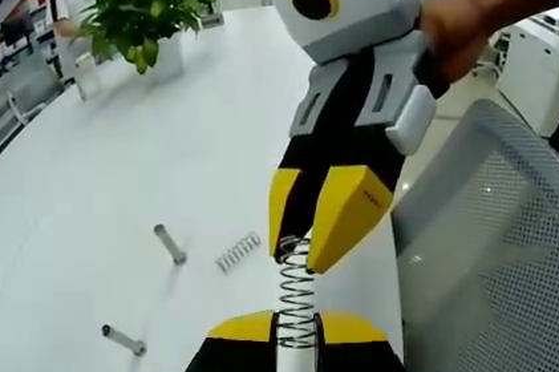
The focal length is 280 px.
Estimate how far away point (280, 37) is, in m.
0.875
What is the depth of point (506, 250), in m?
0.200
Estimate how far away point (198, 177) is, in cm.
37.7
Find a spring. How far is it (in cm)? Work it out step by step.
Position in the image: (247, 243)
Endpoints: (219, 268), (258, 235)
Size in pixels = sqrt((258 - 219)**2 + (268 - 235)**2) = 51 px
Real size ~ 5.4 cm
Depth = focal length * real size / size in pixels = 280 * 5.4 / 51 = 29.6 cm
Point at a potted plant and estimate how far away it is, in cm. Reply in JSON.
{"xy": [136, 19], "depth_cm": 49.1}
